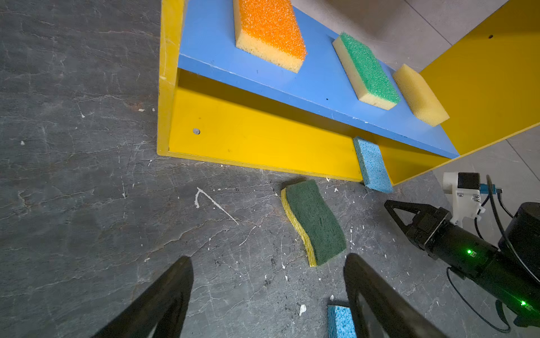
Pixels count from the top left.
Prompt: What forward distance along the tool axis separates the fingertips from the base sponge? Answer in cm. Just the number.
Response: 31.1

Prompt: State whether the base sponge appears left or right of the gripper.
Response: right

